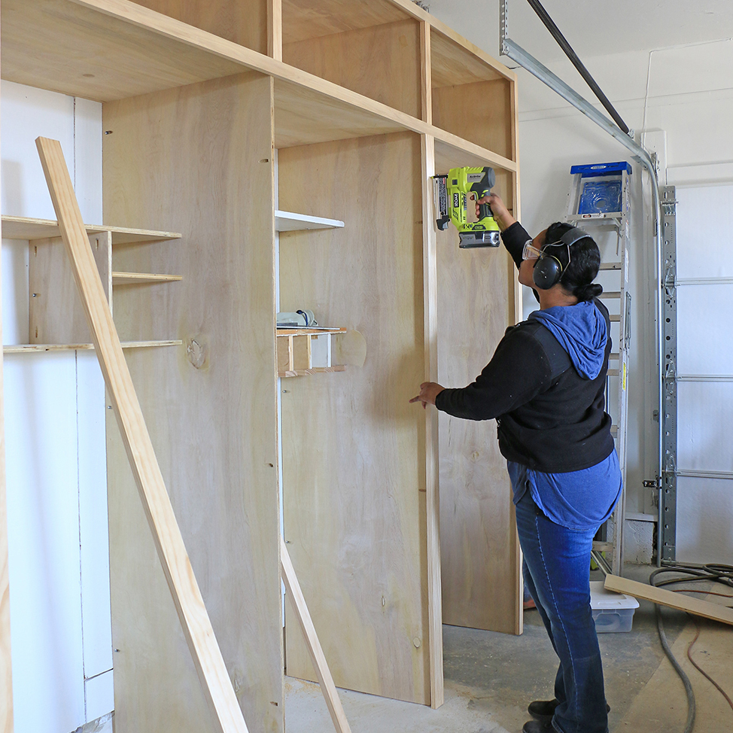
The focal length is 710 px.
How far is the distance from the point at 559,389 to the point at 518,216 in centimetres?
122

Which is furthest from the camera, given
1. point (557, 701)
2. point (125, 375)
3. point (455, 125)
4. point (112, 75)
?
point (455, 125)

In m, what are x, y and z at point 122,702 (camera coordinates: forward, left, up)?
(2.19, 0.75, -1.04)

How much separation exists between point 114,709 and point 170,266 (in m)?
1.38

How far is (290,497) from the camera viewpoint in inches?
111

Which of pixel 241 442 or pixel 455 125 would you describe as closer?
pixel 241 442

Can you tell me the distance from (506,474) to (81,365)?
200 centimetres

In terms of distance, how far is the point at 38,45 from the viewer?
167cm

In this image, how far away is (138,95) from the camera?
2087mm

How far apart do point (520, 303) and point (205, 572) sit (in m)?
1.90

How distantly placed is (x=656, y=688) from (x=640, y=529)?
1761 millimetres

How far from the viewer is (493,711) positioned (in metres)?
2.61

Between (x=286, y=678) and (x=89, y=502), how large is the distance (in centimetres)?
123

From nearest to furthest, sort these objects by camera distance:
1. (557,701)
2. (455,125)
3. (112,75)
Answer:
(112,75), (557,701), (455,125)

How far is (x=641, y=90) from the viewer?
14.3ft

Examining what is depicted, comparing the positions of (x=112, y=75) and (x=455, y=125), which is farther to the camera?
(x=455, y=125)

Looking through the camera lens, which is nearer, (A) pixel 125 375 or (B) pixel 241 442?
(A) pixel 125 375

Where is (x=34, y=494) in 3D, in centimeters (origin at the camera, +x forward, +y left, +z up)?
(200, 93, -36)

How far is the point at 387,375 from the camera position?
267cm

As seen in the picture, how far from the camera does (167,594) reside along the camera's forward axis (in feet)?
6.83

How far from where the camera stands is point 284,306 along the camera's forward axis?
2839 mm

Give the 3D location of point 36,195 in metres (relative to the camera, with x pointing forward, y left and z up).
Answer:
(1.98, 0.92, 0.47)

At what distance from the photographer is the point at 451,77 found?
3166 mm
